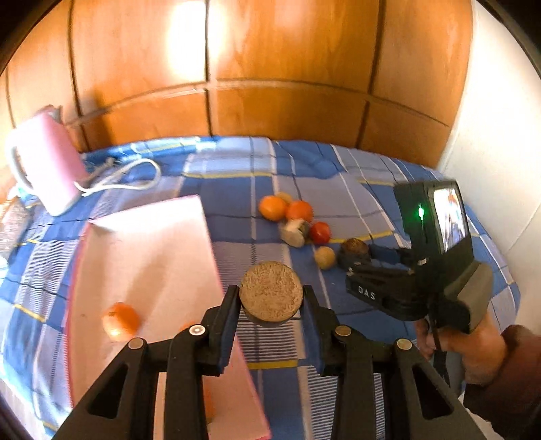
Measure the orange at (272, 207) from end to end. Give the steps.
Real size ~ 3.9 cm
Edge pixels: (259, 203), (285, 212)
Apparent size = sqrt((285 - 259)**2 + (212 - 203)**2) = 28 px
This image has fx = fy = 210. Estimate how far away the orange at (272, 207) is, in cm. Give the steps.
Distance from the camera = focal length * real size / apparent size = 210 * 3.9 / 28 = 29.2 cm
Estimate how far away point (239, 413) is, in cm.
12.9
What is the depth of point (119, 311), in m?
0.151
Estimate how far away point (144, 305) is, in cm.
19.1
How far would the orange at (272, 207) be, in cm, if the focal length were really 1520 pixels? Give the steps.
Distance from the camera = focal length * real size / apparent size = 1520 * 3.9 / 28 = 211.7 cm
